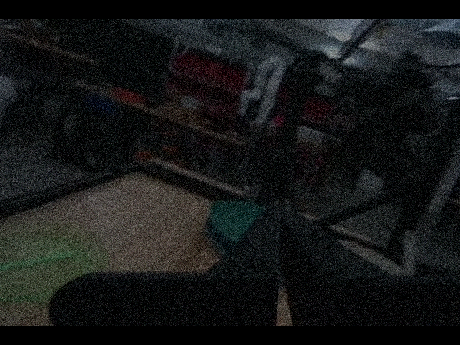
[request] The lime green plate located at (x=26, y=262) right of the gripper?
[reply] No.
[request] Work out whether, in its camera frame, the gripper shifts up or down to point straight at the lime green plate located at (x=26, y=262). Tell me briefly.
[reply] Down, as the camera sees it.
